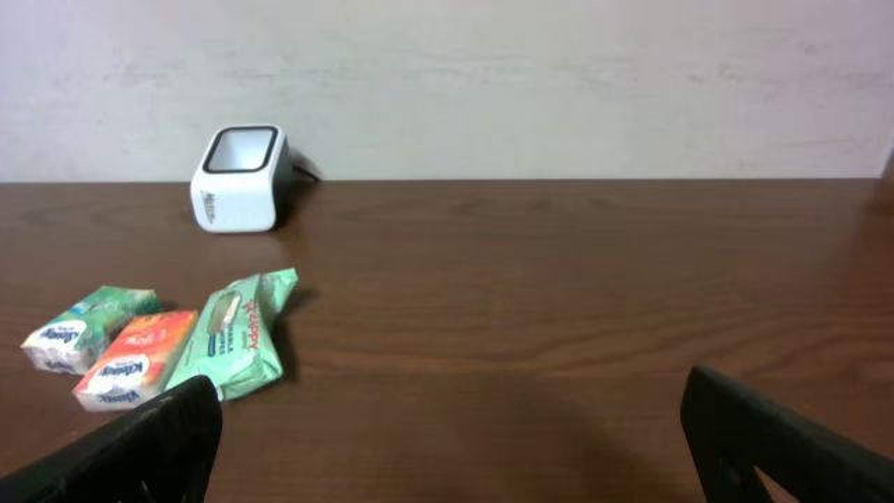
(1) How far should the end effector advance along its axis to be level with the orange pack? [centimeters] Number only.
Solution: 14.8
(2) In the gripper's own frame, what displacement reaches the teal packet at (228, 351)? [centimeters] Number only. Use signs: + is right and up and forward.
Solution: (-14.0, -11.0, 16.5)
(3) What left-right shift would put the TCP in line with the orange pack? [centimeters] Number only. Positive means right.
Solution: -19.8
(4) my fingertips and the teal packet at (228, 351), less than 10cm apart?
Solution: no
